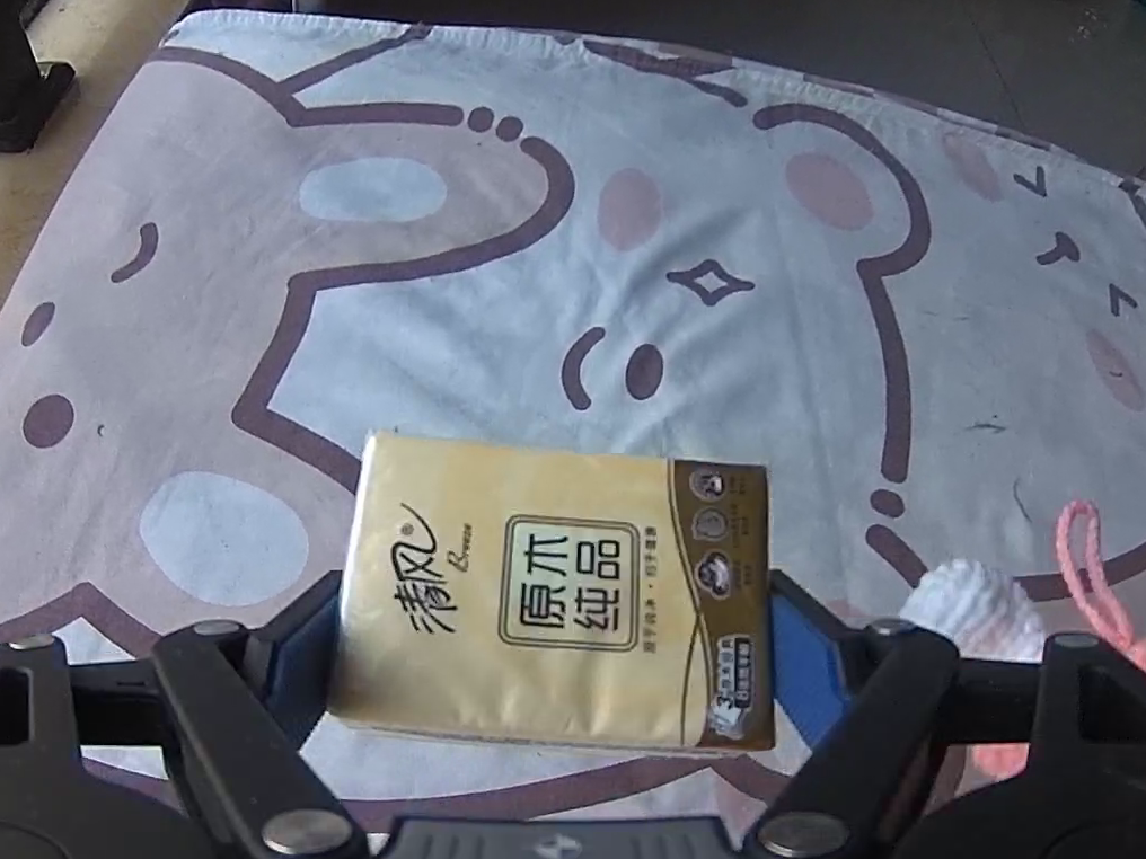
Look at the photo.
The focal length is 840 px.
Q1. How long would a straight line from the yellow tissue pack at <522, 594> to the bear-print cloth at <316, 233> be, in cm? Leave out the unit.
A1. 26.0

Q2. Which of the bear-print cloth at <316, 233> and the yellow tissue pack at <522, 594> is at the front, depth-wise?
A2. yellow tissue pack

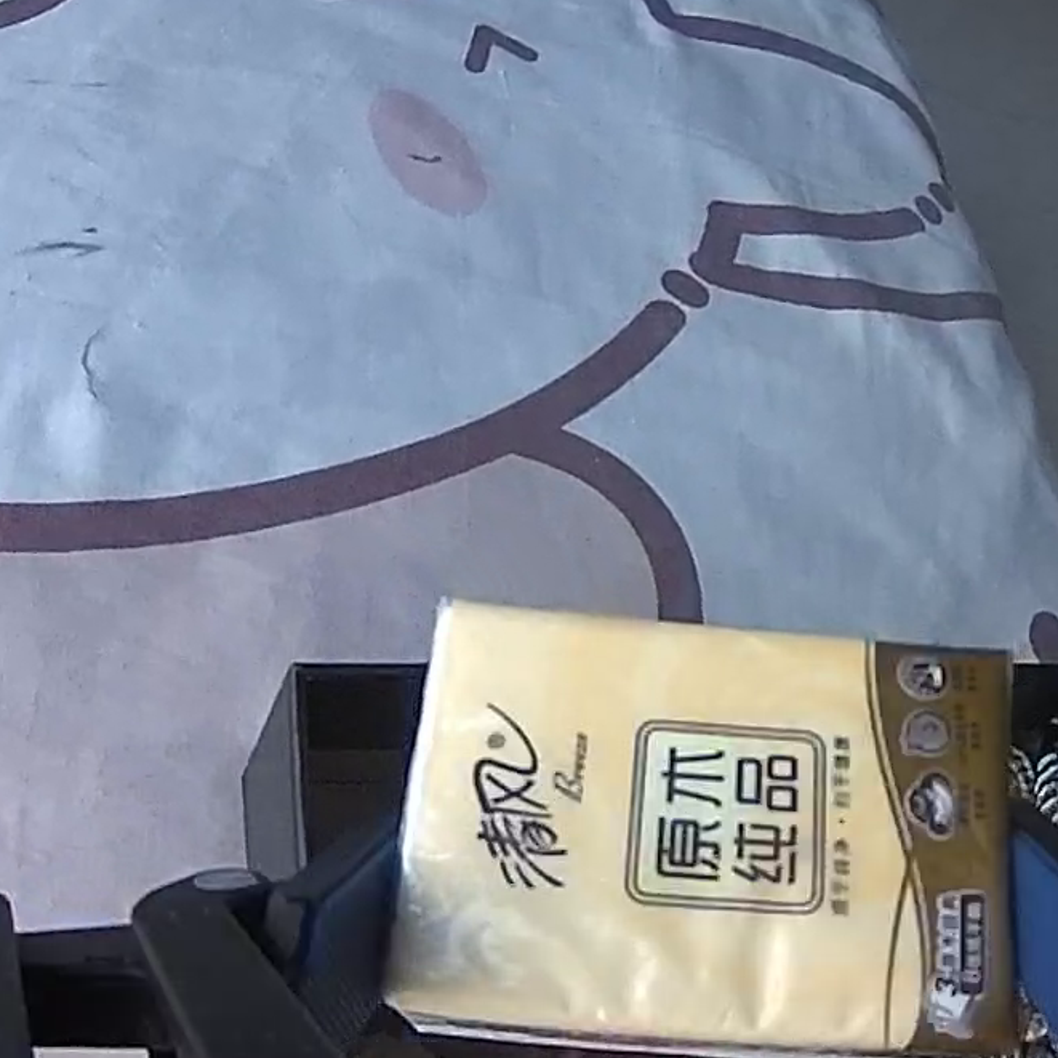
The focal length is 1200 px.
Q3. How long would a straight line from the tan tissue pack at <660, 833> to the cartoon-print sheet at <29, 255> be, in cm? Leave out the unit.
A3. 21.9

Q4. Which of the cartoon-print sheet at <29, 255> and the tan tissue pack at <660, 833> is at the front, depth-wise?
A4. tan tissue pack

